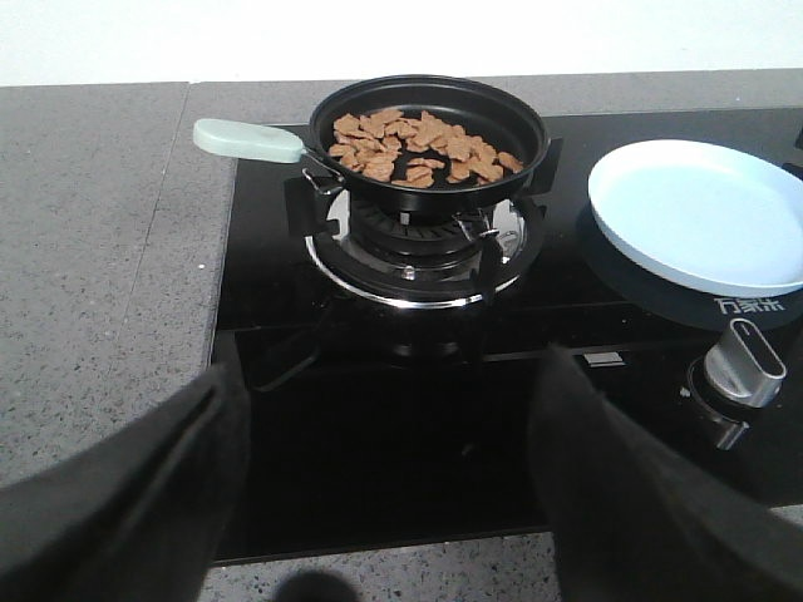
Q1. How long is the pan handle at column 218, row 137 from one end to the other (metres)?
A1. 0.06 metres

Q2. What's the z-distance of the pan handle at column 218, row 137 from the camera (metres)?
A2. 0.34 metres

